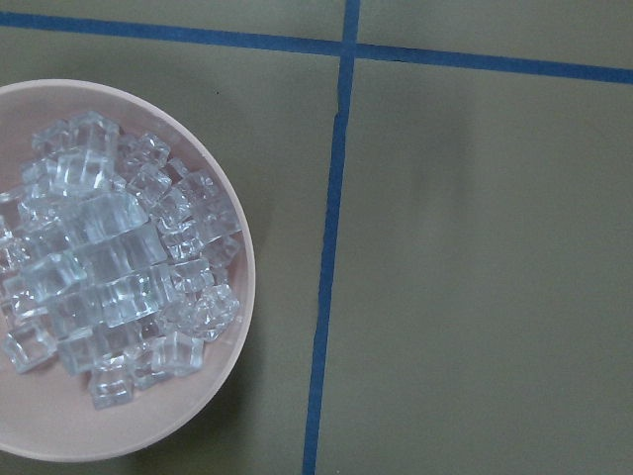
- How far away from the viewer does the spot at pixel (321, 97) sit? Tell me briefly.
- About 32.6 centimetres from the camera.
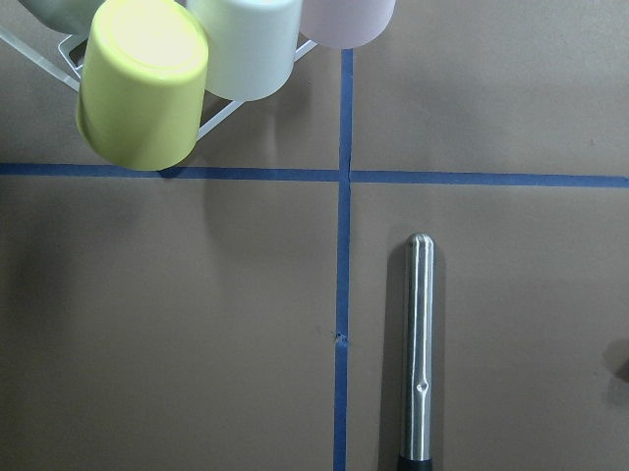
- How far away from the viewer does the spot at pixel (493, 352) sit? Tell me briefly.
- About 37.1 centimetres from the camera.
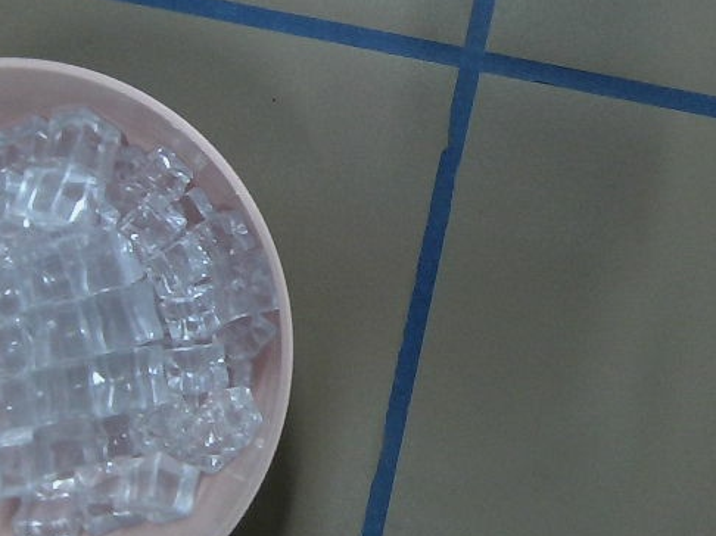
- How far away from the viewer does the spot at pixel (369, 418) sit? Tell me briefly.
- About 32.9 centimetres from the camera.
